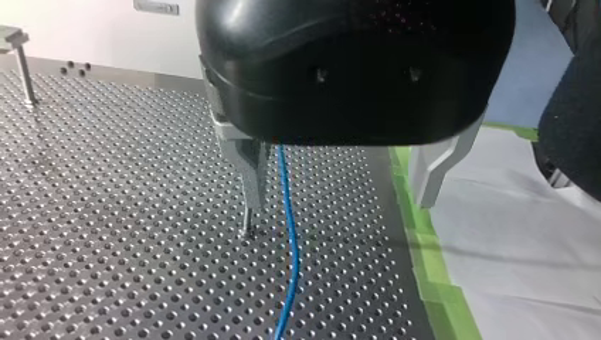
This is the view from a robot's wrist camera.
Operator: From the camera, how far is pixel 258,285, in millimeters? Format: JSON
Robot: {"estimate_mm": 444}
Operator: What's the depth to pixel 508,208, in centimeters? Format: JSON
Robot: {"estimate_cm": 64.3}
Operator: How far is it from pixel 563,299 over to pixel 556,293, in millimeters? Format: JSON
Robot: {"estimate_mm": 9}
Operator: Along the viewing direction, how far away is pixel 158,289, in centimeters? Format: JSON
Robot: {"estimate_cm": 41.9}
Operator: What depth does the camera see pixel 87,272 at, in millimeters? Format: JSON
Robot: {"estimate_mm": 423}
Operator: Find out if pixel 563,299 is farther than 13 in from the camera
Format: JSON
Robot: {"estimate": true}
